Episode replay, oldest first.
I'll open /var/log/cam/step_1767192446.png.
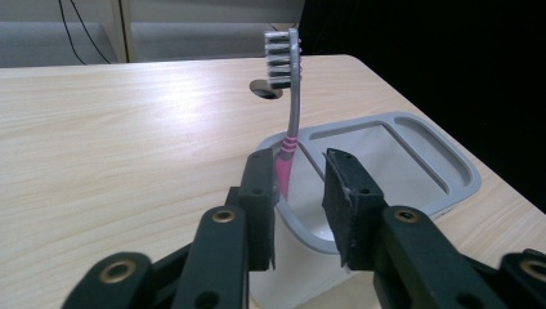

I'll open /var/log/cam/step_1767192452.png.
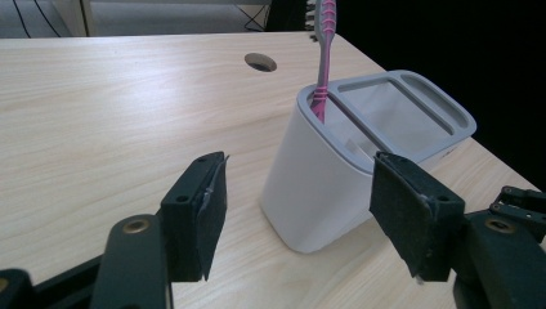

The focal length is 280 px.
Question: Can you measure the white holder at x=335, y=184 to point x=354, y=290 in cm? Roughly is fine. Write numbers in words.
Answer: Eleven centimetres.

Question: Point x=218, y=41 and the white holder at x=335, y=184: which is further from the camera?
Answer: Point x=218, y=41.

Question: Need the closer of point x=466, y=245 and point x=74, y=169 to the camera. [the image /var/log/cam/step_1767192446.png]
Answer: Point x=74, y=169.

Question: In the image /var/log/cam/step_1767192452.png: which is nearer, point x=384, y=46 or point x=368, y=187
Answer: Point x=368, y=187.

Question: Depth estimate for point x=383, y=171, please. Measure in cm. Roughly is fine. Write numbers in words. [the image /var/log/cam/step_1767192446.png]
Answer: Twenty-three centimetres.

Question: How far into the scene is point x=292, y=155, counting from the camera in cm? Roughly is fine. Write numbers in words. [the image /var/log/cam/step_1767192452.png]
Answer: Eighteen centimetres.

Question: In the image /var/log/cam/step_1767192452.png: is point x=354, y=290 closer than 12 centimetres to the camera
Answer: No.

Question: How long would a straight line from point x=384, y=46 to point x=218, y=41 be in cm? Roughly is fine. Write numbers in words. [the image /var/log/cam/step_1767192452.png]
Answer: Eighty-eight centimetres.

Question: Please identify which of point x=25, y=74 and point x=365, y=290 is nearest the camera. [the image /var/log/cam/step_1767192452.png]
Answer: Point x=365, y=290.

